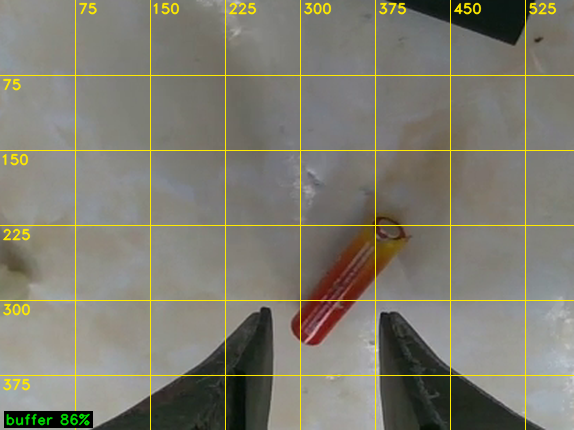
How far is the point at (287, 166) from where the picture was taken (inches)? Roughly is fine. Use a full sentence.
The camera is separated from the point at (287, 166) by 6 inches.
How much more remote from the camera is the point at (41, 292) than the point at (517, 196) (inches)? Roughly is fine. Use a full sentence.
The difference in camera distance, the point at (41, 292) minus the point at (517, 196), is 3 inches.
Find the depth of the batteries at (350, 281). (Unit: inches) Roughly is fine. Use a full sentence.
The camera sees the batteries at (350, 281) at a depth of 6 inches.
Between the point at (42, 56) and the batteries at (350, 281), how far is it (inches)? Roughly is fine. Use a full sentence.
A straight line from the batteries at (350, 281) to the point at (42, 56) would be 4 inches long.
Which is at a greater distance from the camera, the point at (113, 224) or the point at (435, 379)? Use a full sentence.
Of the point at (113, 224) and the point at (435, 379), the more remote from the camera is the point at (113, 224).
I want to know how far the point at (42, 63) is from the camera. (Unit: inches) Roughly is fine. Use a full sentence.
The camera is separated from the point at (42, 63) by 6 inches.
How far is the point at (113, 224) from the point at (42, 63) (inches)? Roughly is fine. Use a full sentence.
The estimated distance from the point at (42, 63) to the point at (113, 224) is 2 inches.
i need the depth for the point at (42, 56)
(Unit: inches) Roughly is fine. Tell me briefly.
The depth of the point at (42, 56) is 6 inches.
